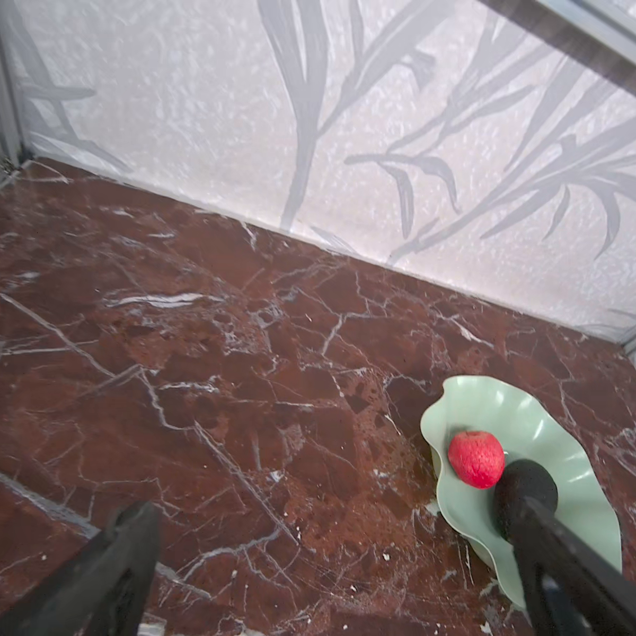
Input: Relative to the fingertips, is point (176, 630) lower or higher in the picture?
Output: lower
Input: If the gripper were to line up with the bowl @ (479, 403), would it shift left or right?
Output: right
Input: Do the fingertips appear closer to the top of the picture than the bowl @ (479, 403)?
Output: no
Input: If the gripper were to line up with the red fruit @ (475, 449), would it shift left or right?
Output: right
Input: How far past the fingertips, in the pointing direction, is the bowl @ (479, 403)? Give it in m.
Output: about 0.284 m
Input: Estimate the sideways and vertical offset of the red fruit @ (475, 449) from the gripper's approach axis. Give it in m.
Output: right by 0.156 m; down by 0.205 m
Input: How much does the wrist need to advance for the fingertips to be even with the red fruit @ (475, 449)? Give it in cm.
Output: about 22.1 cm
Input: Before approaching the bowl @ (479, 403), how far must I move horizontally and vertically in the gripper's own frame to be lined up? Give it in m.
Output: right by 0.183 m; down by 0.198 m
